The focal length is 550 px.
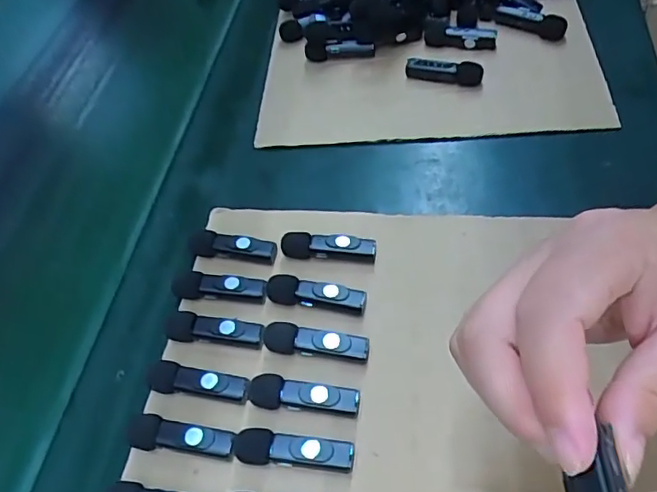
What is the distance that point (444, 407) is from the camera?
31.6 cm

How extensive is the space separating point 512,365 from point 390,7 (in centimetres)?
39.7

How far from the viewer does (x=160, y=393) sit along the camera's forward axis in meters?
0.332

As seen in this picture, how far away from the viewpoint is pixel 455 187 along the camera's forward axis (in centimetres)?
41.2

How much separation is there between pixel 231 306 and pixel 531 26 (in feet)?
1.191

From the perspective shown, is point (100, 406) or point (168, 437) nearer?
point (168, 437)

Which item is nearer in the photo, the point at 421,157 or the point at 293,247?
the point at 293,247

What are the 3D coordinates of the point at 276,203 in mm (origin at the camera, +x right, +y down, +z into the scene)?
(-40, -33, 421)

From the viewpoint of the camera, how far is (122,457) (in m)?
0.310

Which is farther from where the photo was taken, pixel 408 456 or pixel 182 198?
pixel 182 198

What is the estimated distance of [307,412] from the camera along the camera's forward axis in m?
0.317

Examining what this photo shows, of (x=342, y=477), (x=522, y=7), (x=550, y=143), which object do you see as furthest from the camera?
(x=522, y=7)

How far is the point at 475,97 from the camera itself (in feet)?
1.516

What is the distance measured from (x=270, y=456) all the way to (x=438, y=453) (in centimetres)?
9.3

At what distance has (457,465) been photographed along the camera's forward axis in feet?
0.967

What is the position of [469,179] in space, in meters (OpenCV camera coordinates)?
(0.107, -0.051, 0.415)

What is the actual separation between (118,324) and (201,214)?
10.3cm

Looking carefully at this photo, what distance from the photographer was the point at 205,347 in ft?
1.162

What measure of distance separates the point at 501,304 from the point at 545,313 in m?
0.029

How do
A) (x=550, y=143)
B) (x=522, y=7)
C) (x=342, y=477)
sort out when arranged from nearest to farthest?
(x=342, y=477), (x=550, y=143), (x=522, y=7)

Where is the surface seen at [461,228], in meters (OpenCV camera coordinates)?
(0.094, -0.012, 0.384)

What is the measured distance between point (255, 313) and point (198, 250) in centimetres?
6.6

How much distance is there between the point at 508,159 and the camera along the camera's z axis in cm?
42.2
